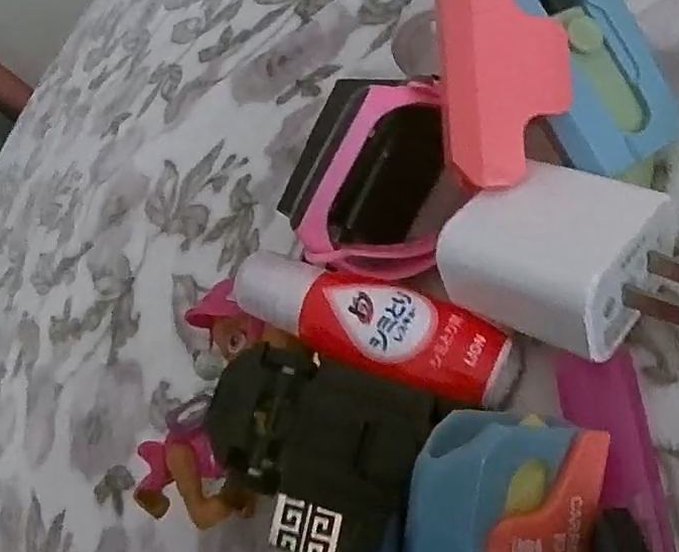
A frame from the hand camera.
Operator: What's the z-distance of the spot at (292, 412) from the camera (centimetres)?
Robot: Roughly 14.3 centimetres.
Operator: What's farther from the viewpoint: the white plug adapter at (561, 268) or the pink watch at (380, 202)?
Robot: The pink watch.
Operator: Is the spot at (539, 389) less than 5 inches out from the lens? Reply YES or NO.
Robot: NO.
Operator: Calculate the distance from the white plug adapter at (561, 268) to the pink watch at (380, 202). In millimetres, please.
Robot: Roughly 73 millimetres.
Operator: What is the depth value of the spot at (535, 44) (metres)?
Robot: Roughly 0.143 metres.
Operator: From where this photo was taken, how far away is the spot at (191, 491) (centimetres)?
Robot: Roughly 17.7 centimetres.
